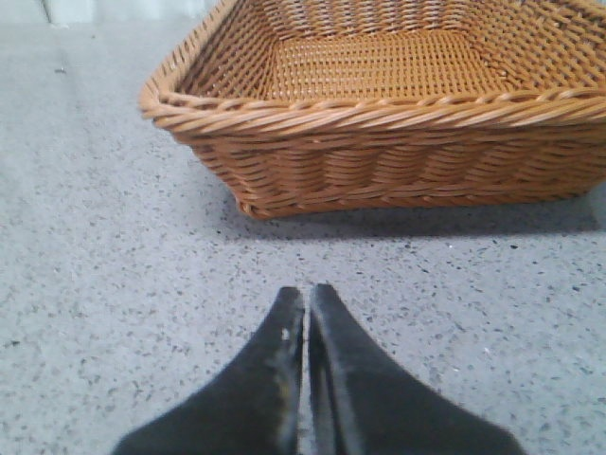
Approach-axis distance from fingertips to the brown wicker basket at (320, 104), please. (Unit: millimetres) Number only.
82

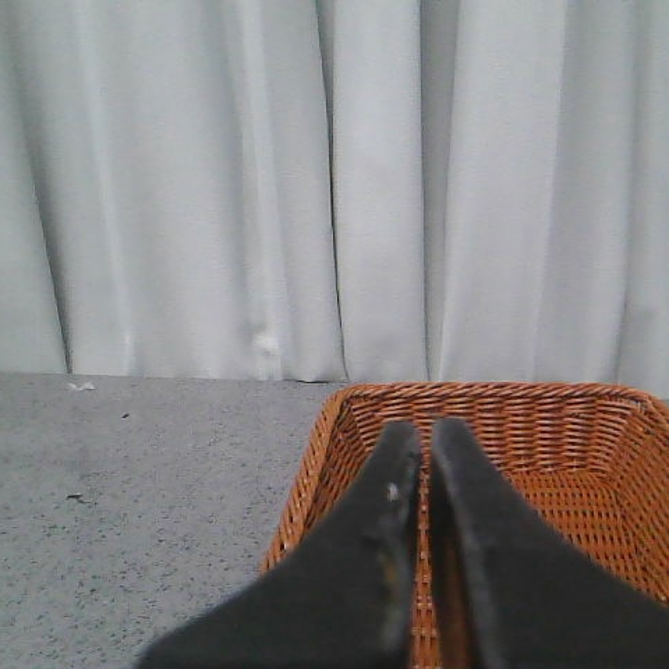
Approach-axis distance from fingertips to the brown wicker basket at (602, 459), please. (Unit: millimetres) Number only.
335

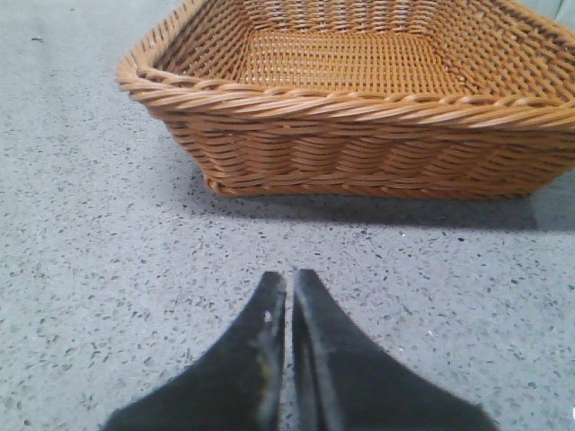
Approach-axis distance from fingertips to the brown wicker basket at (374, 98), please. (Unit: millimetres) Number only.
81

